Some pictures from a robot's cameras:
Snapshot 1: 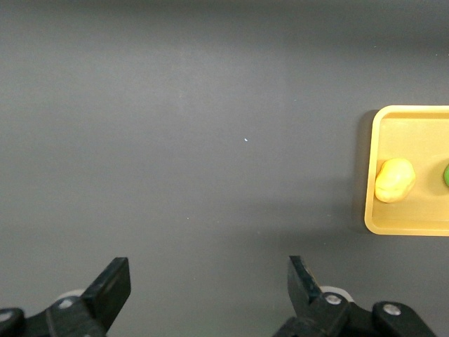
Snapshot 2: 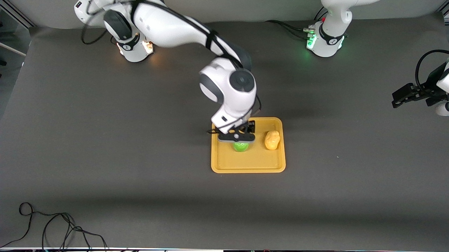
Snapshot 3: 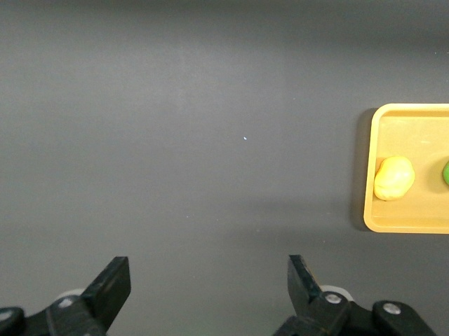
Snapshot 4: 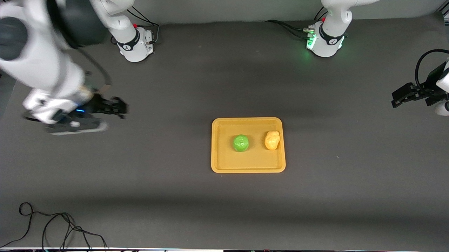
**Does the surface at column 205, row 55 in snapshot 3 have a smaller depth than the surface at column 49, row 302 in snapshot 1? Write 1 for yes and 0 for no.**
1

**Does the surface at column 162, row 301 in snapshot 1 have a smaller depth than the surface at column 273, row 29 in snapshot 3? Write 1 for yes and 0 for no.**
0

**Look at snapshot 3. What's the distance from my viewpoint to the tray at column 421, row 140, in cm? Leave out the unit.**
55.6

